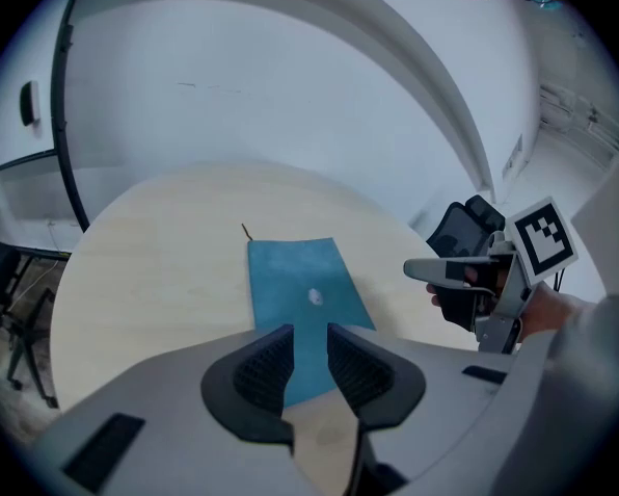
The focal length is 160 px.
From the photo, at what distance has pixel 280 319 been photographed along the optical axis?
0.176m

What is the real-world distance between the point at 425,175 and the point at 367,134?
2.074 feet

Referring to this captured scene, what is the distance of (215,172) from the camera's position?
398 mm

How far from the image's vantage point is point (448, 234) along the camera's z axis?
39.69 inches

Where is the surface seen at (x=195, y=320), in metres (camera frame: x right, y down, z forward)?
(-0.124, 0.079, 0.140)

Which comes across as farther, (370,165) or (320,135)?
(370,165)

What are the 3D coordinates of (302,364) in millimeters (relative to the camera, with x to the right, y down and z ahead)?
(-8, 126, 147)

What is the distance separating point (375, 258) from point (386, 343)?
307mm

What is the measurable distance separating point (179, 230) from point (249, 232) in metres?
0.120

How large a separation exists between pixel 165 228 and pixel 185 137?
540mm

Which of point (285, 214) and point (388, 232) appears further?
point (388, 232)

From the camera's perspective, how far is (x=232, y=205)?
30.7 cm

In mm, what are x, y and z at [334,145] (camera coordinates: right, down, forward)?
(120, -490, 663)

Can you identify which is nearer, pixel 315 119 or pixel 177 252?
pixel 177 252

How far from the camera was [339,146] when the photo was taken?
67.2cm

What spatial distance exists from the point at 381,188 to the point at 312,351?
1031mm

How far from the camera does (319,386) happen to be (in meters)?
0.134

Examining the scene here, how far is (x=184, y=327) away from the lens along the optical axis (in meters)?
0.130

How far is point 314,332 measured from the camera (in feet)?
0.583

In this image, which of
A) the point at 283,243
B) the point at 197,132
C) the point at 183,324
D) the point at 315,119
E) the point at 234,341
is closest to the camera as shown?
the point at 234,341

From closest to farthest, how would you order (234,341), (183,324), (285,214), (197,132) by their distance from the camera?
(234,341)
(183,324)
(285,214)
(197,132)

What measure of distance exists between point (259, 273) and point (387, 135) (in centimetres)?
92.8

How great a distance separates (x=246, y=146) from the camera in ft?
1.846
